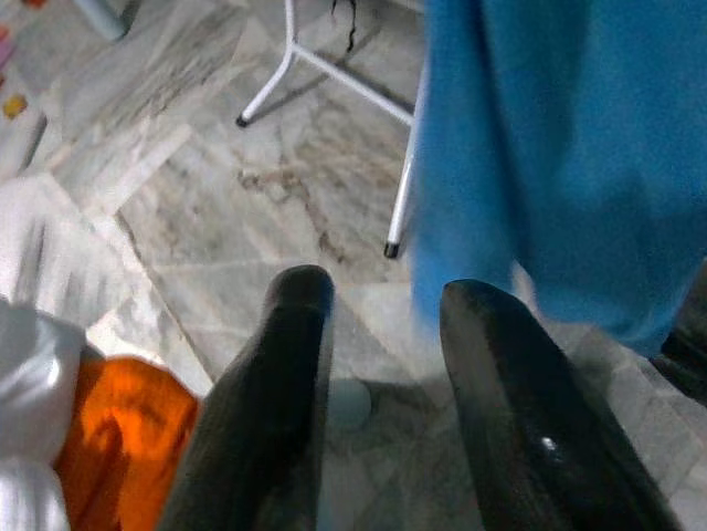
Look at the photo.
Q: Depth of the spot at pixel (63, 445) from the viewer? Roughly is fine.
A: From where the picture was taken, the spot at pixel (63, 445) is about 25 cm away.
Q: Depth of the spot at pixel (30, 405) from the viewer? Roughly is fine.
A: From where the picture was taken, the spot at pixel (30, 405) is about 25 cm away.
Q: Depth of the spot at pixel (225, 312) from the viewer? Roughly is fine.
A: From where the picture was taken, the spot at pixel (225, 312) is about 93 cm away.
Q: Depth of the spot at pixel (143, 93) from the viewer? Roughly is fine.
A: From where the picture was taken, the spot at pixel (143, 93) is about 126 cm away.
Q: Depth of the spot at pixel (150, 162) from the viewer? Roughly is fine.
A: From where the picture was taken, the spot at pixel (150, 162) is about 115 cm away.
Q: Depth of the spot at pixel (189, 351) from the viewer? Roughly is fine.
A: From where the picture was taken, the spot at pixel (189, 351) is about 93 cm away.
